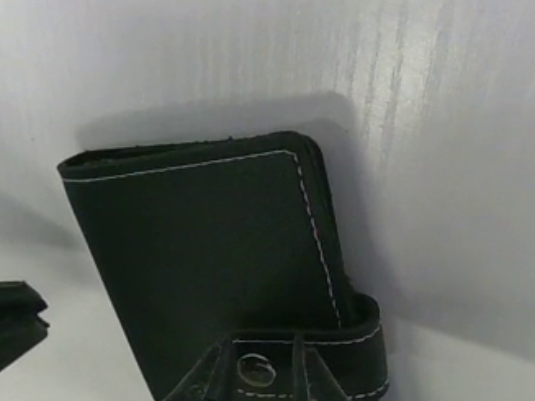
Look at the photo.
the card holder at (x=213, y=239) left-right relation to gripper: left
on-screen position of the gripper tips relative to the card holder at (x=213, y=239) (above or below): below
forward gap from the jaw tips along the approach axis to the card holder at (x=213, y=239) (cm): 2.3
